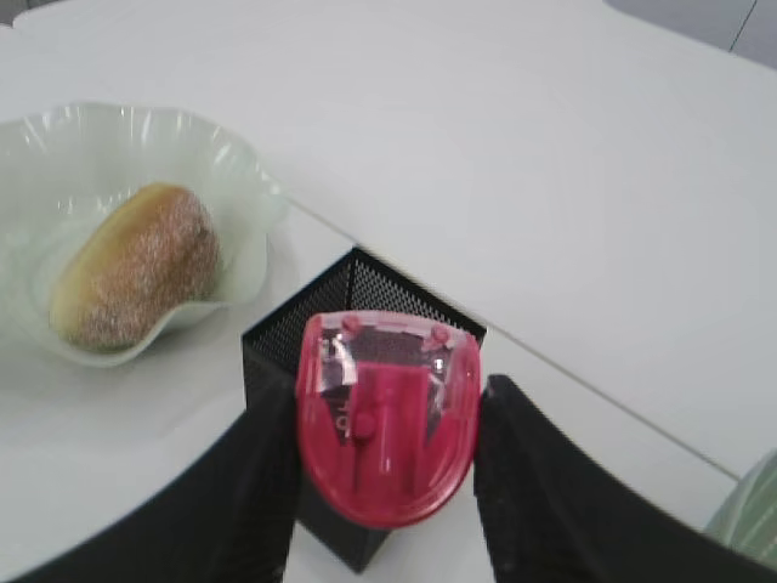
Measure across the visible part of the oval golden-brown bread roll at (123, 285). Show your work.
Actual size ≈ 10.4 cm
Opposite edges: (62, 337), (207, 215)
Size in pixels = sqrt((207 - 62)^2 + (337 - 215)^2) = 189 px
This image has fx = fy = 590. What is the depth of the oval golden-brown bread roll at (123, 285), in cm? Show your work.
Distance from the camera = focal length * actual size / size in pixels = 590 * 10.4 / 189 = 32.5 cm
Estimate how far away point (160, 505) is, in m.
0.075
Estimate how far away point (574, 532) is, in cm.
6.8
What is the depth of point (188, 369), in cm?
34.6
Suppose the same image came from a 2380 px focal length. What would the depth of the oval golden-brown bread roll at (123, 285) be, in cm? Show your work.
Distance from the camera = focal length * actual size / size in pixels = 2380 * 10.4 / 189 = 131.0 cm
